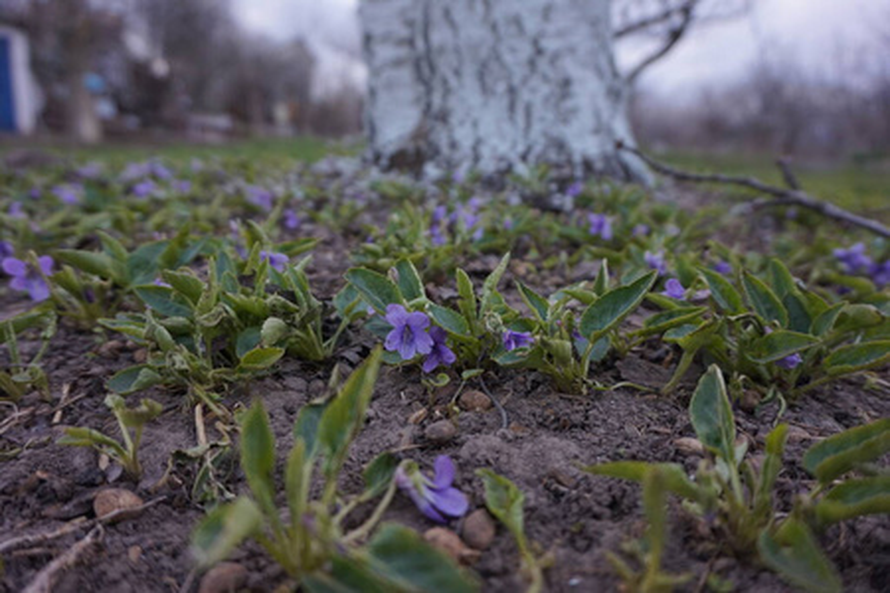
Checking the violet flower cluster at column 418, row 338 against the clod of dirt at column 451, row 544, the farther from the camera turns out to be the violet flower cluster.
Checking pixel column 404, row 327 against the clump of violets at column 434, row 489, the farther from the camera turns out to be pixel column 404, row 327.
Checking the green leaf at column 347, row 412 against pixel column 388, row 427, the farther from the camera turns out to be pixel column 388, row 427.
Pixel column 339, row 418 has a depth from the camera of 21.6 cm.
